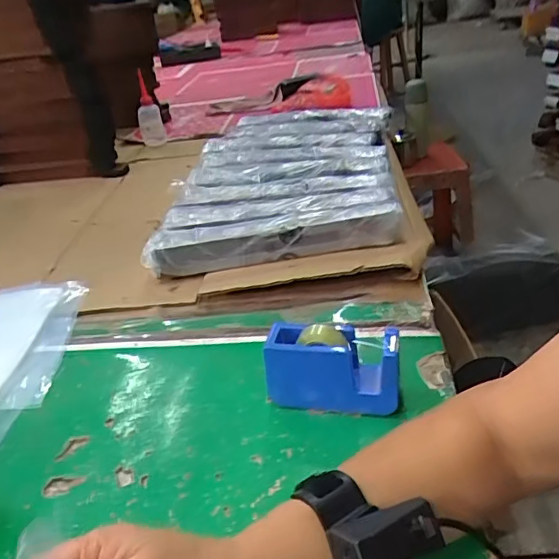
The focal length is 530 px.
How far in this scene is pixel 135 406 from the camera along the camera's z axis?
0.58 meters

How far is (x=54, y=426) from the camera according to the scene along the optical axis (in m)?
0.56

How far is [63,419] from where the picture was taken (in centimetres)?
57.1

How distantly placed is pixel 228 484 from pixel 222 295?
30.0 centimetres

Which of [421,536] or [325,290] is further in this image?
[325,290]

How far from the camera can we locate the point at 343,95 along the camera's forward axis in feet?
4.86

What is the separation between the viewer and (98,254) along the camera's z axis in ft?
3.04

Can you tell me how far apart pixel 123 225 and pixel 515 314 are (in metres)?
1.14

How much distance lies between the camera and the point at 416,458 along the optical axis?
14.49 inches

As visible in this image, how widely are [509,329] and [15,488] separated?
1386mm

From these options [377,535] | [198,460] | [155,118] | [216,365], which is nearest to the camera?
[377,535]

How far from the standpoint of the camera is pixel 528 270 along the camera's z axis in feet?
5.13

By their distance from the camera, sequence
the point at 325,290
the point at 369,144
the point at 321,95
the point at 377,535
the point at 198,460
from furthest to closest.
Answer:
the point at 321,95
the point at 369,144
the point at 325,290
the point at 198,460
the point at 377,535

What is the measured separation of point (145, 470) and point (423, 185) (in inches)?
56.06

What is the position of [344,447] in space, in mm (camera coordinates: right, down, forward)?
(60, 157, 497)

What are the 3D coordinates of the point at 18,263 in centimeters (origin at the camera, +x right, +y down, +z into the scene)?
(-57.0, -3.5, 116.2)

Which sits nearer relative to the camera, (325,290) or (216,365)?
(216,365)

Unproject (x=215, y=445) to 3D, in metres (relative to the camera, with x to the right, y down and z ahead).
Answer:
(-0.062, 0.161, 0.519)

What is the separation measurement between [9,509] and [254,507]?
22.8cm

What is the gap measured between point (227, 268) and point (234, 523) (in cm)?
39.8

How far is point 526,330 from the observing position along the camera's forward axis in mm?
1550

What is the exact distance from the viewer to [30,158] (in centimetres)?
119.8

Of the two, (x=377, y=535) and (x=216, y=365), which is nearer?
(x=377, y=535)
